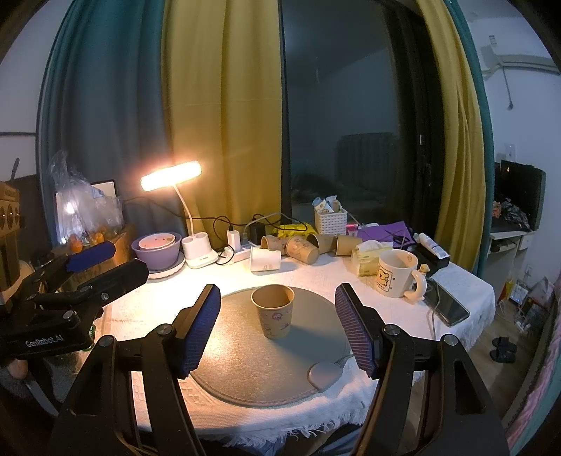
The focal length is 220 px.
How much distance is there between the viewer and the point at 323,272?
580 mm

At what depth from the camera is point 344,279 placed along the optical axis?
1.751 ft

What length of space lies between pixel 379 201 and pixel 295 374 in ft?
3.676

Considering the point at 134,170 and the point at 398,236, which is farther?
the point at 398,236

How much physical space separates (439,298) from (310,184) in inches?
27.66

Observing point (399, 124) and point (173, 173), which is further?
point (399, 124)

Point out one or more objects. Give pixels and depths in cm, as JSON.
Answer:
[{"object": "bear mug", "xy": [398, 274], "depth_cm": 41.3}, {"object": "mat", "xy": [245, 368], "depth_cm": 29.3}, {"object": "white cup", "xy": [265, 260], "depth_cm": 58.2}]

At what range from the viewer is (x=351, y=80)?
2.846 ft

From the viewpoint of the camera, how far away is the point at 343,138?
0.937 meters

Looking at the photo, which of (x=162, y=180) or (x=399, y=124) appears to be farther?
(x=399, y=124)

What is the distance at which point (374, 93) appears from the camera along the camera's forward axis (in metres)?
0.938

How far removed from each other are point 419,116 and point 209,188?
44.74 inches

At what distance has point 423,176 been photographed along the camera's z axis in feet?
3.224

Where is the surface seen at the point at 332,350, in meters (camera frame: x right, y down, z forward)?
(0.093, 0.207, 0.320)

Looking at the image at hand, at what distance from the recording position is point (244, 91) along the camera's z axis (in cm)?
54.9

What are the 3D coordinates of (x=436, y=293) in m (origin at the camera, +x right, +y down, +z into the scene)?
(0.378, 0.153, 0.396)

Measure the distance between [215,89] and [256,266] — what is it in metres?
0.565

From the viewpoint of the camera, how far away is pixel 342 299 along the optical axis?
0.108 metres
